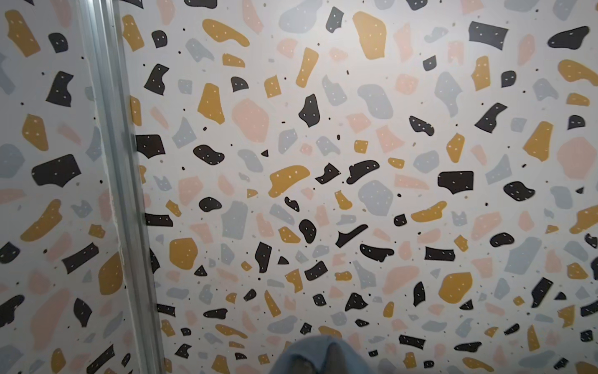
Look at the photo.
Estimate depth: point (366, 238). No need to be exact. Approx. 474 millimeters
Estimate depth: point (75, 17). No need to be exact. Approx. 409 millimeters
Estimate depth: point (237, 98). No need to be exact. Approx. 443 millimeters
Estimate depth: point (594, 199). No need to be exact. Approx. 395 millimeters
